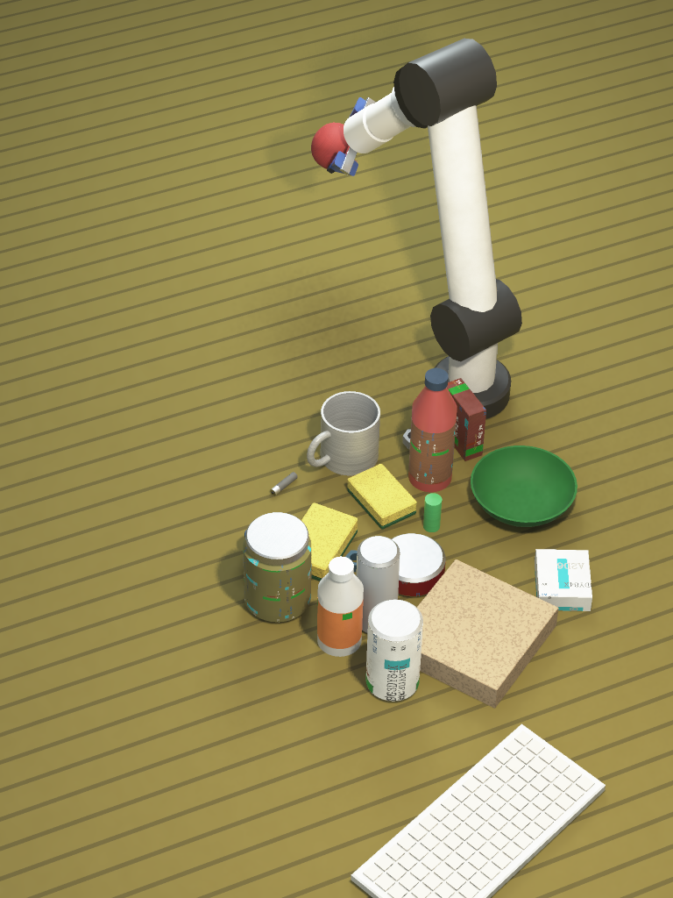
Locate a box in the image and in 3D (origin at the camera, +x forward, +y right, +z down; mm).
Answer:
(468, 420), at (2915, 176, -38)

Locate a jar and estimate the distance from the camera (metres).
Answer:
[277, 567], 2.688 metres

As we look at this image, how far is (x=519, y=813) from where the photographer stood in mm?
2547

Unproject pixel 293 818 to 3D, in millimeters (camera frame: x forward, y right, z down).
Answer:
(2554, -50, 432)

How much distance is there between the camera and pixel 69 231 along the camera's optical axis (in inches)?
129.98

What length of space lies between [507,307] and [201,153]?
2.387 ft

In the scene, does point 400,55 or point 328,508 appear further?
point 400,55

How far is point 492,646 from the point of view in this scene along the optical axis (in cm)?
269.4

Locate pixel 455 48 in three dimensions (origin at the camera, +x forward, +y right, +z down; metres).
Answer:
(2.752, 0.150, -0.504)

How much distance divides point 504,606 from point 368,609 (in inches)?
6.80

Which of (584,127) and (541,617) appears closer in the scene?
(541,617)

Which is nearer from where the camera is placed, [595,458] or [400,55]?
[595,458]

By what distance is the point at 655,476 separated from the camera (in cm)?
295.7

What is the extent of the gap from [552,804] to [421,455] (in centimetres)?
54.5

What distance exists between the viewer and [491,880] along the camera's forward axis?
2.480 meters

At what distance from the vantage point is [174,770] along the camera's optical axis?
2.600 metres

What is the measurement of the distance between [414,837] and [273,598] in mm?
374

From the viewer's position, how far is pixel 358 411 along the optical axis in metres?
2.967

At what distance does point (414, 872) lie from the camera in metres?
2.484
